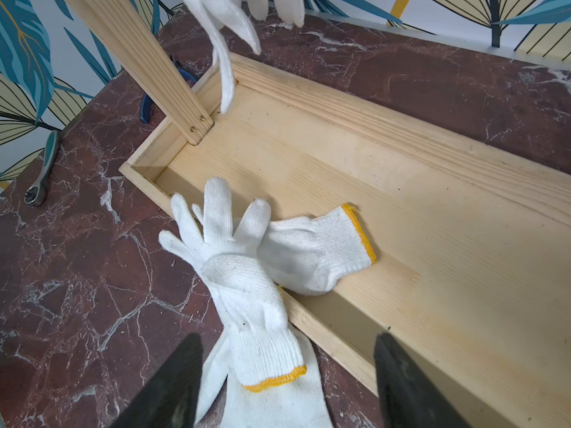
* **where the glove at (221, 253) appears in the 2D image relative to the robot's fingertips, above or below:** above
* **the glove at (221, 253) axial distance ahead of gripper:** 0.16 m
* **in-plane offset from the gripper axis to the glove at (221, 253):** left: 0.07 m, then down: 0.09 m
